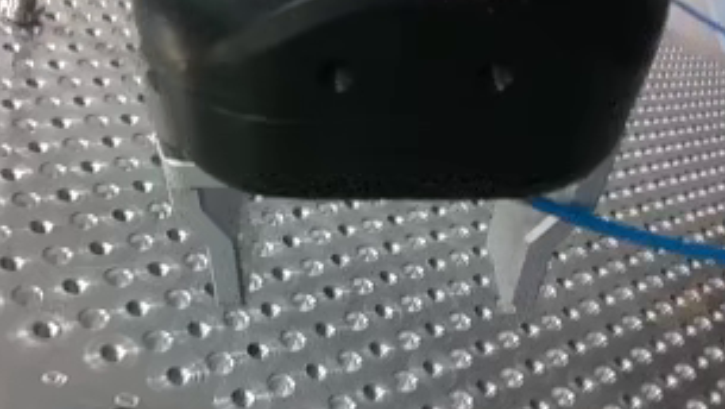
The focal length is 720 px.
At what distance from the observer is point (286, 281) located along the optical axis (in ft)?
0.842

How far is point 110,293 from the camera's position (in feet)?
0.726

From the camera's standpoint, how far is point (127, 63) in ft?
1.102

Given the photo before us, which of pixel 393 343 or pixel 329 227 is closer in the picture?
pixel 393 343

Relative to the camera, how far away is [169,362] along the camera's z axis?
209mm

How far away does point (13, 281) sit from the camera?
211 mm

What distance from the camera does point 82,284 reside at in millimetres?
221

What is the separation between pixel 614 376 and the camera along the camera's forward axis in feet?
0.928

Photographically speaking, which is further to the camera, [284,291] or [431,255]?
[431,255]

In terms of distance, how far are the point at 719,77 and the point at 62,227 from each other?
2.116 ft

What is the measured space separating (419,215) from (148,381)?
0.158 m

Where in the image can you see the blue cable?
[666,241]

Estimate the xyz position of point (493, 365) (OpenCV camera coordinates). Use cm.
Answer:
(4.7, 5.8, 26.2)

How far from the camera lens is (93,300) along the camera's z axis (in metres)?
0.217

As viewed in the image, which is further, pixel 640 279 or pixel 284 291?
pixel 640 279

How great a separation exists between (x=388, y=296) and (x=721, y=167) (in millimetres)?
340

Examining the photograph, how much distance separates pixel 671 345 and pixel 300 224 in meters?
0.168

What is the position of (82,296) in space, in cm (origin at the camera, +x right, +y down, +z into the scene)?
(-8.6, 2.8, 21.7)
